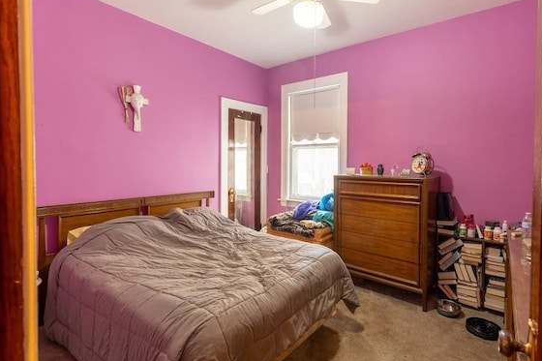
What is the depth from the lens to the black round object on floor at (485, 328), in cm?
222.1
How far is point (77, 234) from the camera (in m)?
2.295
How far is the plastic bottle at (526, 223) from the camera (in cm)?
165.2
